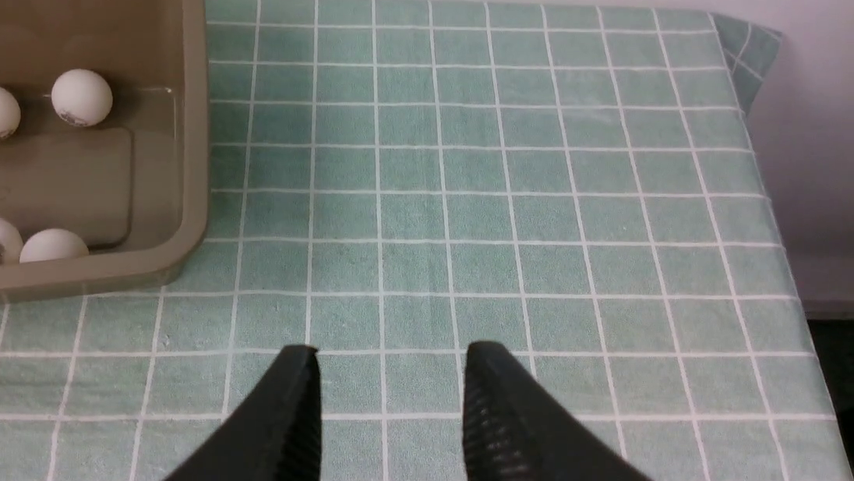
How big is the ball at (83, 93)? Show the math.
Real size ~ 4.1 cm
Endpoints: (69, 123), (94, 72)
Apparent size = sqrt((94 - 69)**2 + (123 - 72)**2) = 57 px
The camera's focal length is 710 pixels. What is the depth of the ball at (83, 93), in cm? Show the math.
Distance from the camera = focal length * real size / apparent size = 710 * 4.1 / 57 = 51.1 cm
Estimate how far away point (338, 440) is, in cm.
42.5
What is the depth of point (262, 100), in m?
0.551
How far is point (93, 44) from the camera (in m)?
0.513
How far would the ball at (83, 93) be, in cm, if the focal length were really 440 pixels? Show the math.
Distance from the camera = focal length * real size / apparent size = 440 * 4.1 / 57 = 31.6 cm
